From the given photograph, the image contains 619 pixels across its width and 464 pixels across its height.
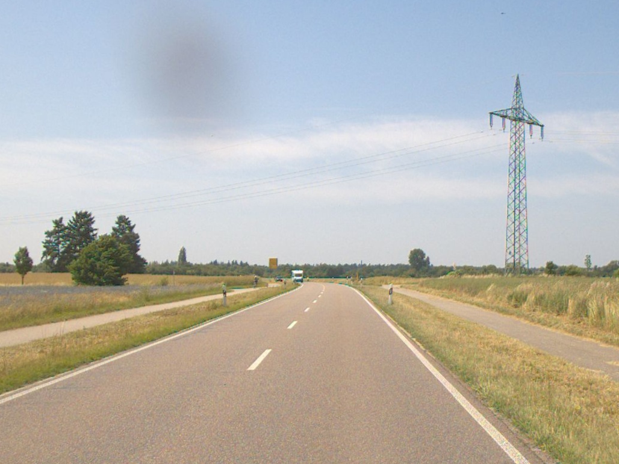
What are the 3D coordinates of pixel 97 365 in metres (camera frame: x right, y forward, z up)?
(-3.73, 17.35, -2.24)

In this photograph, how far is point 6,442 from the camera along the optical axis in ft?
29.7

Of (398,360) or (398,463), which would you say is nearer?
(398,463)

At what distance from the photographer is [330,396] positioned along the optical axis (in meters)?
12.1

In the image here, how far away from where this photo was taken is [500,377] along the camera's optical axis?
44.3ft

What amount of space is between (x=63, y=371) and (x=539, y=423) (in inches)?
356

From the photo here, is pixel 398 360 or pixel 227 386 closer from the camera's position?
pixel 227 386

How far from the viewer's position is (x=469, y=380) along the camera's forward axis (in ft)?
44.9

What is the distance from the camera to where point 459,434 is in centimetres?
918

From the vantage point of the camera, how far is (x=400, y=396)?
39.9ft

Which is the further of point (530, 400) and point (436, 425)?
point (530, 400)

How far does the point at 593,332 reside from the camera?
27712 millimetres

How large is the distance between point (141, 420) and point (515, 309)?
34.6 meters

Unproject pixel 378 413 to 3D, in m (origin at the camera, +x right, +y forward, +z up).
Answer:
(0.76, 10.67, -1.91)

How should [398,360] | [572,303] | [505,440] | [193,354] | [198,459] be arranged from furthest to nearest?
[572,303] → [193,354] → [398,360] → [505,440] → [198,459]

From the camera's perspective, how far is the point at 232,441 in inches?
346

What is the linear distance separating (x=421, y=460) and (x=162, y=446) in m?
2.34

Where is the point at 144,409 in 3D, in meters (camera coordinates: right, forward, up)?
(-1.87, 11.13, -1.93)

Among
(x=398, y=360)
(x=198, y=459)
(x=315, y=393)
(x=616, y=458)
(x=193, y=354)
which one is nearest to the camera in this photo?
(x=616, y=458)

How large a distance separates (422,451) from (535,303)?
3474 cm

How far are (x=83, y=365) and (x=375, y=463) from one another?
410 inches

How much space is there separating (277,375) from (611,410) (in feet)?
17.5

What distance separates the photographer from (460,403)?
11419mm
